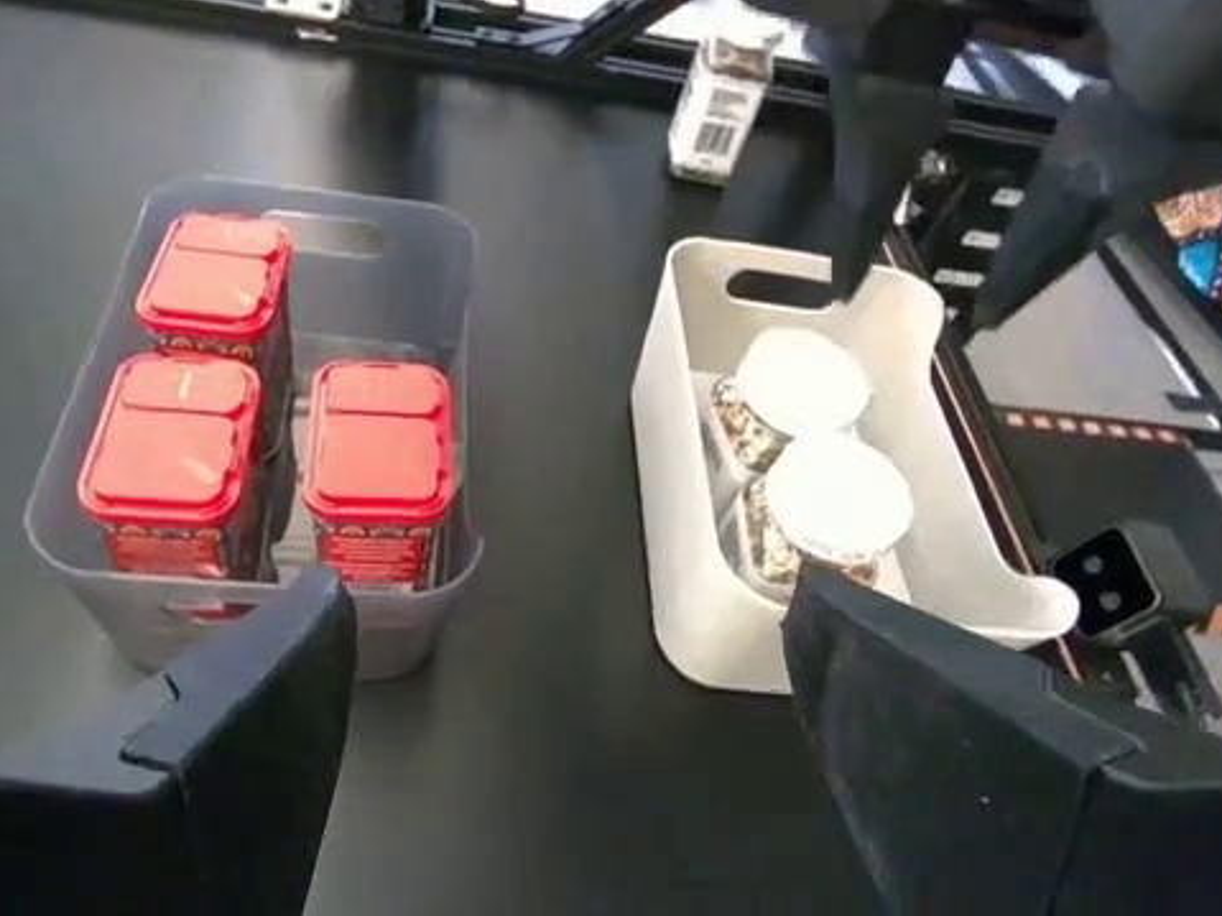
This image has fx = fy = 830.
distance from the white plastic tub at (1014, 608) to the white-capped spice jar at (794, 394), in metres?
0.125 metres
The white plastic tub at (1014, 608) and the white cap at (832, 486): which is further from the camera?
The white plastic tub
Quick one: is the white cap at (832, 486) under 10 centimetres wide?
Yes
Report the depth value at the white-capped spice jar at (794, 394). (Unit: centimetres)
30.0 centimetres
